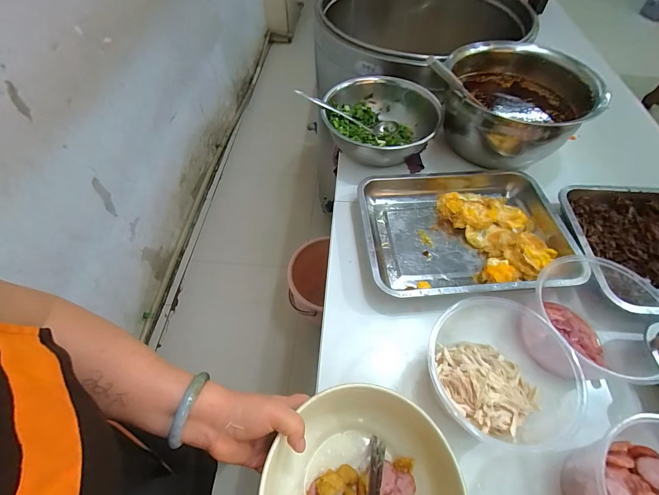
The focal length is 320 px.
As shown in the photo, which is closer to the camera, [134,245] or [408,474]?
[408,474]

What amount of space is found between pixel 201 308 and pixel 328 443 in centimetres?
114.4

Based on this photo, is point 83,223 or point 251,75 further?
point 251,75

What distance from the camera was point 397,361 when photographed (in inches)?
18.86

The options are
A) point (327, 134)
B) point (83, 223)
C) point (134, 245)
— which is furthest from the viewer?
point (327, 134)

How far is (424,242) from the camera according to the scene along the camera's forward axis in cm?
59.9

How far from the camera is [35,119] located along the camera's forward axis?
0.744m

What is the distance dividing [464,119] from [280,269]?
1031mm

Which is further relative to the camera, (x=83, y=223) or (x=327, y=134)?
(x=327, y=134)

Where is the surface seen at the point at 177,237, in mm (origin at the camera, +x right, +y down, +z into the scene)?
(-683, -44, 1435)

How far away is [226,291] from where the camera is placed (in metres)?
1.446

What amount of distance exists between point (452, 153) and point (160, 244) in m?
1.151

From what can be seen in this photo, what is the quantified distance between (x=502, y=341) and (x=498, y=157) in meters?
0.404

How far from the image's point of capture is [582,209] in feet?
2.101

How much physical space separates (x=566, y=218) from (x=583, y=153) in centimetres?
163.7

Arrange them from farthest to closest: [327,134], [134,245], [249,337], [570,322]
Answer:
[327,134] > [249,337] > [134,245] > [570,322]

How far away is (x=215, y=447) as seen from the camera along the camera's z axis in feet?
1.050

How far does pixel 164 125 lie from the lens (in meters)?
1.307

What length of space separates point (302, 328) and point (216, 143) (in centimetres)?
114.1

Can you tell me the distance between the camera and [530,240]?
22.23 inches

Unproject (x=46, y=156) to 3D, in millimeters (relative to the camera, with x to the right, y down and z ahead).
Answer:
(-683, -218, 769)

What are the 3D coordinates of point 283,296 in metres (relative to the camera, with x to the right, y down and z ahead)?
(-0.205, 0.218, 1.417)

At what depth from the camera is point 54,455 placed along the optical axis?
0.575 ft
